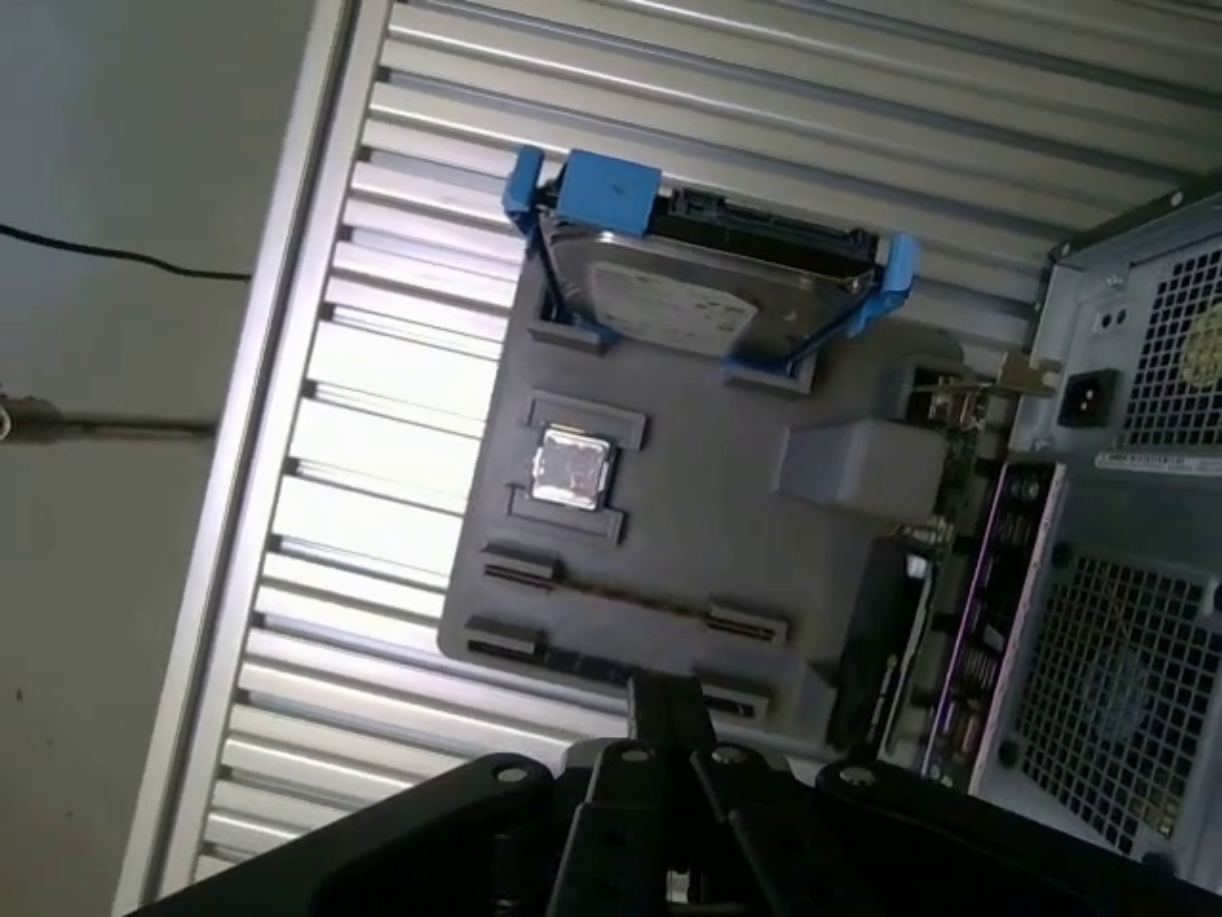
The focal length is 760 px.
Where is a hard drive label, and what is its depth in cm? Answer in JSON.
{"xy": [659, 310], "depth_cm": 28.1}
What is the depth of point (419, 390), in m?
0.368
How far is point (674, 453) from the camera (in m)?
0.358
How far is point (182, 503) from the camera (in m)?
1.161
